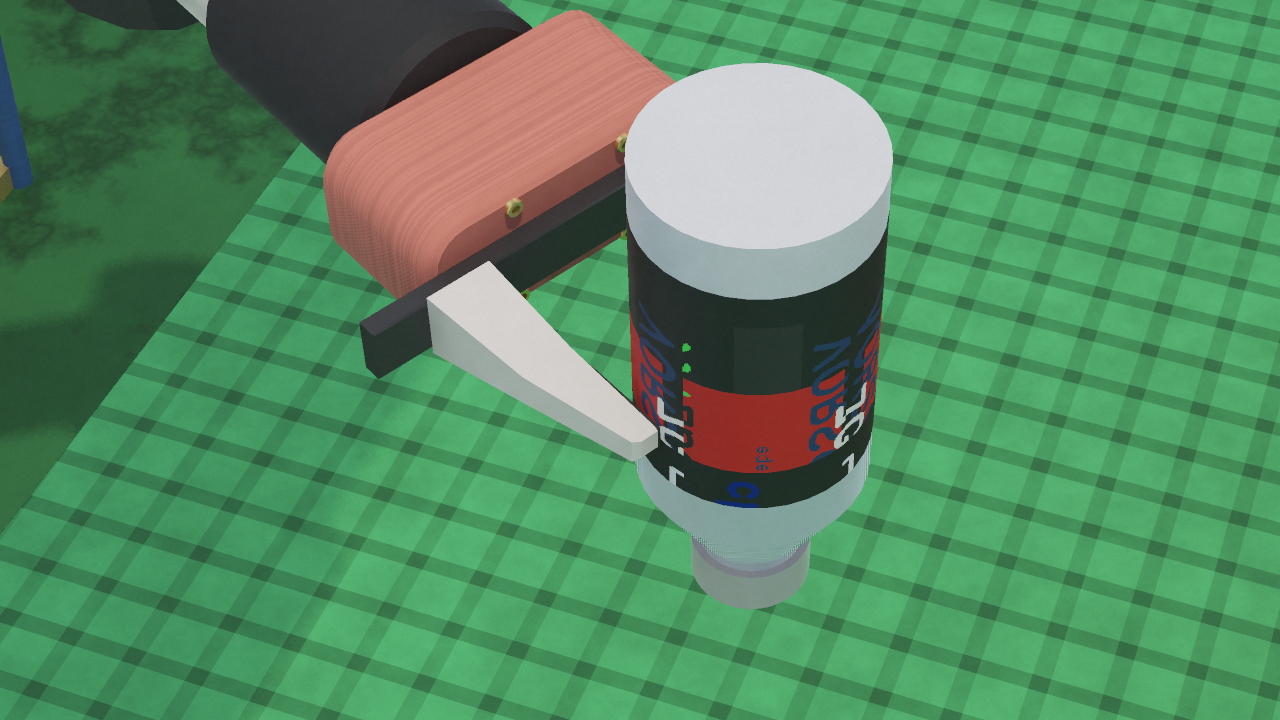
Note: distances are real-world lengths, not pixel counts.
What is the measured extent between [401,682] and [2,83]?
0.975 meters

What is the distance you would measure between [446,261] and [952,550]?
1.499 meters

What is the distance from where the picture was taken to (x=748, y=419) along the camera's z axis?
54.6cm

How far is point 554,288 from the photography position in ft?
7.437

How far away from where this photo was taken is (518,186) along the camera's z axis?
59.4 centimetres

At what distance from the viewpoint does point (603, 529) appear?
2064 mm

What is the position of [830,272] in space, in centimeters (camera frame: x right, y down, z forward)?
(3.9, -1.8, 51.6)

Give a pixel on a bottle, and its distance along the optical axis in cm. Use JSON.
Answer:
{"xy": [756, 313], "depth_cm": 52.0}

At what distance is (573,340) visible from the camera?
2220 mm

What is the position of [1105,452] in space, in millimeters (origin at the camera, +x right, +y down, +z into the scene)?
(396, 79, 2124)

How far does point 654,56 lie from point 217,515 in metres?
0.712

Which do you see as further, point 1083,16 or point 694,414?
point 1083,16

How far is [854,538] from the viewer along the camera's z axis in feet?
6.747

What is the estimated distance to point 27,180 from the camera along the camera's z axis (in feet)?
3.586

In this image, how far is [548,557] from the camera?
204.2 centimetres

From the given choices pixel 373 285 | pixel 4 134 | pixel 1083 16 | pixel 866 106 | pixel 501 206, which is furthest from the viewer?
pixel 1083 16

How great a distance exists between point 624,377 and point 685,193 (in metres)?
1.671

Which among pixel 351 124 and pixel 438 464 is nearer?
pixel 351 124
